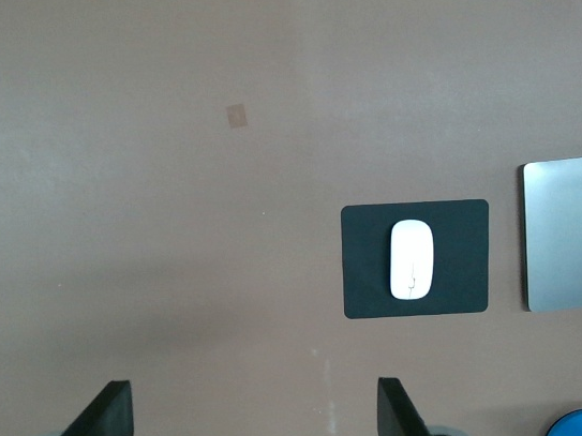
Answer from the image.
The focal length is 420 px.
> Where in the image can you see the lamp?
I don't see a lamp.
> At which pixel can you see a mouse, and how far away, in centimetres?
(411, 259), 57.2 centimeters
